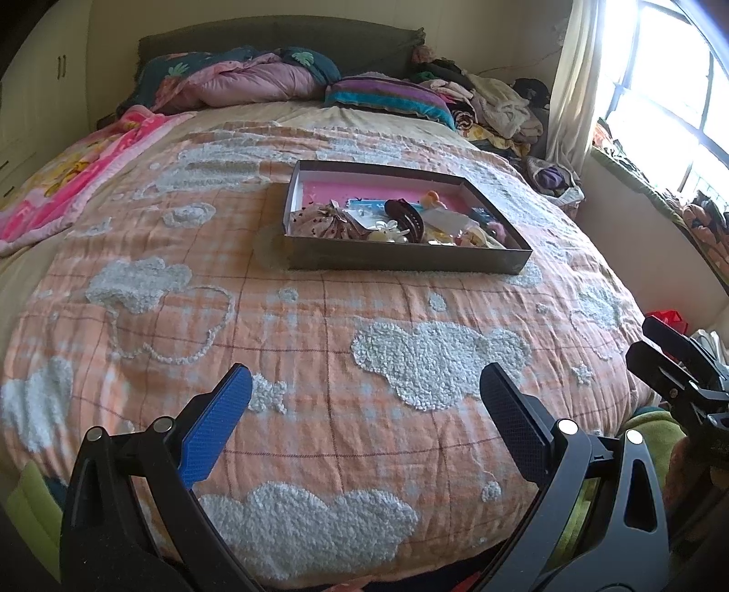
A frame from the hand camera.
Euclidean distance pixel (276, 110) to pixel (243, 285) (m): 1.010
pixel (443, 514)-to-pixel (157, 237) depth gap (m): 0.127
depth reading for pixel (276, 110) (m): 0.917
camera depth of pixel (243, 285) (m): 0.248
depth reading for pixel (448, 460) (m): 0.173
